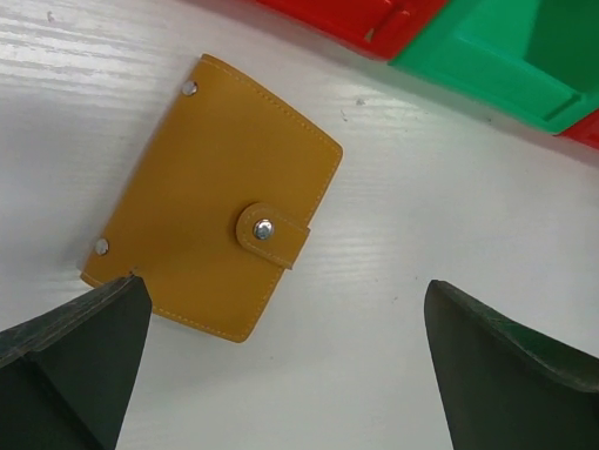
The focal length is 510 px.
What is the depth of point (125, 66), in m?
0.20
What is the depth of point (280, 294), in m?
0.26
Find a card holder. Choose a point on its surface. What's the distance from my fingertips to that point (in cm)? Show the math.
Where the fingertips would meet: pixel (284, 288), depth ≈ 14.9 cm
Card holder: pixel (216, 214), depth ≈ 21.5 cm
Forward = object depth - fingertip depth = 21.5 - 14.9 = 6.6 cm
Right of the fingertips ≈ -3.1 cm
Down from the fingertips ≈ -2.4 cm
Total distance = √(forward² + right² + down²) = √(6.6² + (-3.1)² + (-2.4)²) = 7.7 cm
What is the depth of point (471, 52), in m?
0.22
